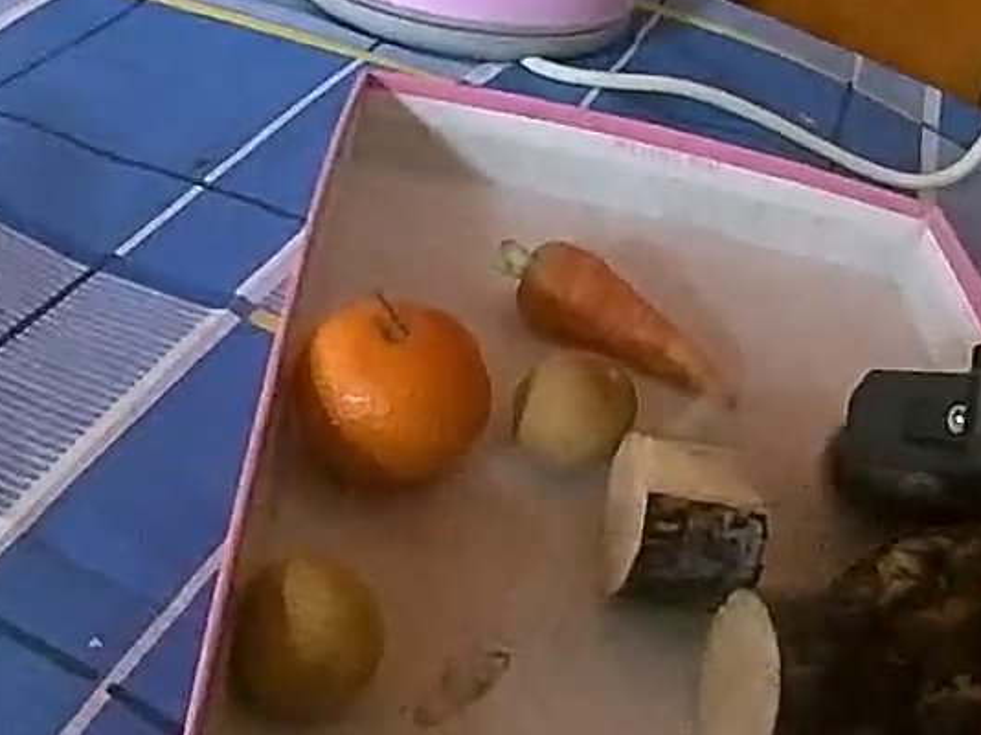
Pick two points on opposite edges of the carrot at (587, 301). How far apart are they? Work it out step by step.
Real size ≈ 4.7 cm
Opposite edges: (521, 276), (699, 345)
Apparent size = √((699 - 521)² + (345 - 276)²) = 191 px
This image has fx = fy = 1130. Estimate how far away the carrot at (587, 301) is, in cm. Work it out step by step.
Distance from the camera = focal length × real size / apparent size = 1130 × 4.7 / 191 = 27.8 cm
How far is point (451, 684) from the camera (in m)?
0.201
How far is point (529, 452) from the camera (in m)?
0.245
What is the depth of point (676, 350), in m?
0.266
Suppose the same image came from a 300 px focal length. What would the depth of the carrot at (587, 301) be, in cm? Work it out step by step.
Distance from the camera = focal length × real size / apparent size = 300 × 4.7 / 191 = 7.4 cm
